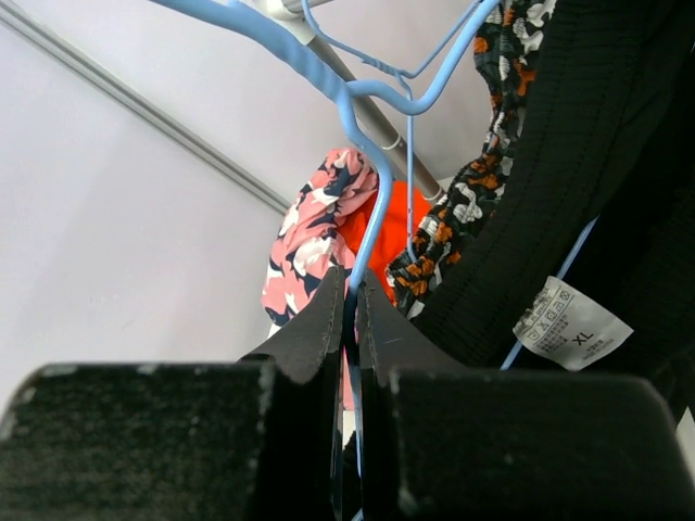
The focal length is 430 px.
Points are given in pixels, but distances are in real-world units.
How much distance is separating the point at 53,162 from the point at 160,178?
0.19 meters

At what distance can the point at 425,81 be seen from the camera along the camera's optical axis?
23.80 inches

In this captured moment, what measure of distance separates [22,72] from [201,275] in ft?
1.55

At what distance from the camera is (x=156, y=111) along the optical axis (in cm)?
79.2

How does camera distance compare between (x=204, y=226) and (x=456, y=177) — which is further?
(x=204, y=226)

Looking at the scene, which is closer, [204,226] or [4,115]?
[4,115]

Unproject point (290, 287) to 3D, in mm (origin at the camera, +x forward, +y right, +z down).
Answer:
(660, -95, 43)

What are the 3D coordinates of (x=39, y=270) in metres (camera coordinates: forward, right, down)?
(0.696, -0.523, 0.019)

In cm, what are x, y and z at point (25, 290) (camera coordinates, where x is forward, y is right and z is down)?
(67.8, -53.4, 5.1)

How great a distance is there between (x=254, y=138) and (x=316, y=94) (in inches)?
7.14

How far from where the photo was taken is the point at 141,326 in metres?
0.81

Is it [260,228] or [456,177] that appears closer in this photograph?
[456,177]

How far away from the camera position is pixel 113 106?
821 mm

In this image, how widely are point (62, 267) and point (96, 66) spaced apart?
0.35 m

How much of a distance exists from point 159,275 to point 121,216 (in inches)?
5.31

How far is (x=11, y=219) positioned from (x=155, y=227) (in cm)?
23.9

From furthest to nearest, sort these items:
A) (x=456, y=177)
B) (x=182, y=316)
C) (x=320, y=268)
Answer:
(x=182, y=316)
(x=320, y=268)
(x=456, y=177)

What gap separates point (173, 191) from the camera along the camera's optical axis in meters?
0.90

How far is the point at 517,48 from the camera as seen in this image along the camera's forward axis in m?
0.36

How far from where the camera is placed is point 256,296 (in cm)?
103.1

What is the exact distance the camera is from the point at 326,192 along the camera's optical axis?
24.89 inches

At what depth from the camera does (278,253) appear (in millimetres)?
683

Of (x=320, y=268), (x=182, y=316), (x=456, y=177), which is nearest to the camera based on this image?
(x=456, y=177)
